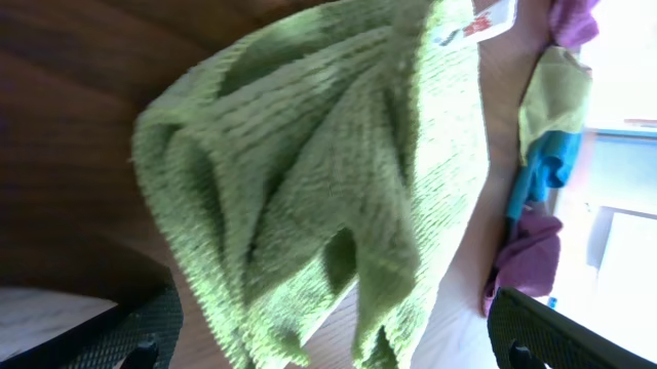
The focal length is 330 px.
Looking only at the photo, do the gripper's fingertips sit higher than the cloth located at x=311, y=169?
No.
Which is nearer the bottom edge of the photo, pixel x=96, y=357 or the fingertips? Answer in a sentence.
Pixel x=96, y=357 is nearer the bottom of the photo than the fingertips.
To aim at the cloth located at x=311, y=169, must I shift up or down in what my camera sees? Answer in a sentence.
Move the hand up.
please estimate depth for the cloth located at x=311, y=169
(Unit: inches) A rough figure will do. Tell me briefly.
About 3 in.
